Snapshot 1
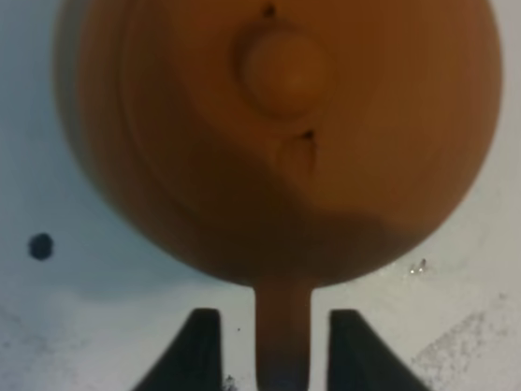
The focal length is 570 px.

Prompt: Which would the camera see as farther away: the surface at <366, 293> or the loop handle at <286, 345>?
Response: surface at <366, 293>

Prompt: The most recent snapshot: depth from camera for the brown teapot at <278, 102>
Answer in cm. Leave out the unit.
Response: 8.8

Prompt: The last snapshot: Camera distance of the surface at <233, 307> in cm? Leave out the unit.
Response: 17.0

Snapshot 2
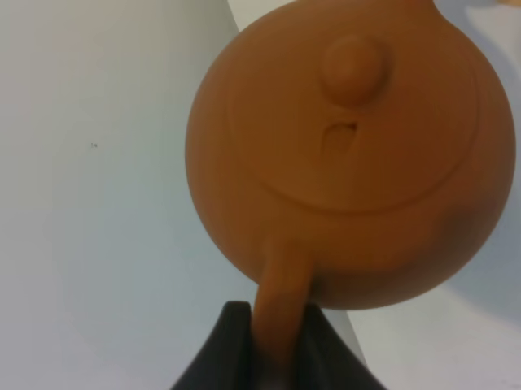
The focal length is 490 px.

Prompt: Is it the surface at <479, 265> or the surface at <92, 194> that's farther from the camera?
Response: surface at <92, 194>

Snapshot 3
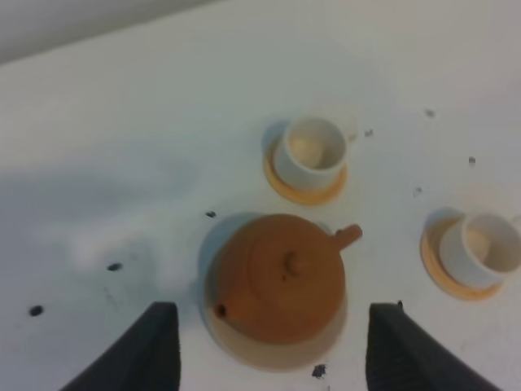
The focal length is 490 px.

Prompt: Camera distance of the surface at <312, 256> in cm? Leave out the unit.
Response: 31.3

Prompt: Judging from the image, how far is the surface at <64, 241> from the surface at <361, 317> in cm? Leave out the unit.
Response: 22.5

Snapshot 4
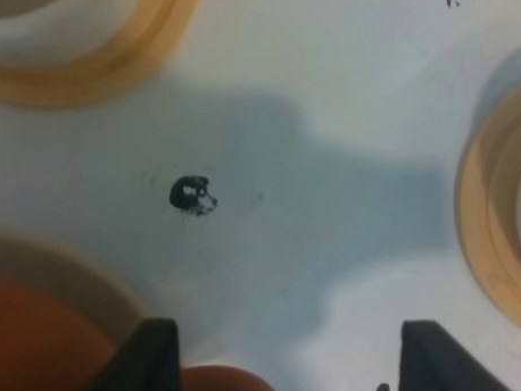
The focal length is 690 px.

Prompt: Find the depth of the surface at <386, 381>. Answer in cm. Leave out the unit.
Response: 17.6

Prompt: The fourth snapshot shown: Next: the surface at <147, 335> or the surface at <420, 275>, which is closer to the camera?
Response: surface at <147, 335>

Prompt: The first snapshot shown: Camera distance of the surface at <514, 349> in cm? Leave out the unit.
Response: 17.6

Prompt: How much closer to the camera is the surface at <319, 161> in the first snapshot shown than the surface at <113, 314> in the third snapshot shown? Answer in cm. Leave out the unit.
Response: 24.7

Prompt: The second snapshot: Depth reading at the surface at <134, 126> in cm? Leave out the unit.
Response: 34.4

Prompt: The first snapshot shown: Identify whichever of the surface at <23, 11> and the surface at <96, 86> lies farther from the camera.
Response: surface at <23, 11>

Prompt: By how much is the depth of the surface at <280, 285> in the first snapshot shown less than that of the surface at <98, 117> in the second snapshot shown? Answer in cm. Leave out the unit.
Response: 23.2

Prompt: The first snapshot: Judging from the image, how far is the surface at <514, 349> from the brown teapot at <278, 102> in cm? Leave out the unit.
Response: 13.1

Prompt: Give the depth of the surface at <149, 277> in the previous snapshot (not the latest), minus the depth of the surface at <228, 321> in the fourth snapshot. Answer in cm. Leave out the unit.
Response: 18.6

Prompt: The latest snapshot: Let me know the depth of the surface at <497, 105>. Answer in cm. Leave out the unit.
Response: 17.7

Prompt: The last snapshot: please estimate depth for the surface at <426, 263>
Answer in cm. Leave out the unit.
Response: 17.7

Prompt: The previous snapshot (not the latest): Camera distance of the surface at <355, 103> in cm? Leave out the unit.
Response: 47.0

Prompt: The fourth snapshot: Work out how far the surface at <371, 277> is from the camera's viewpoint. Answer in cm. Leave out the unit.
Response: 17.5

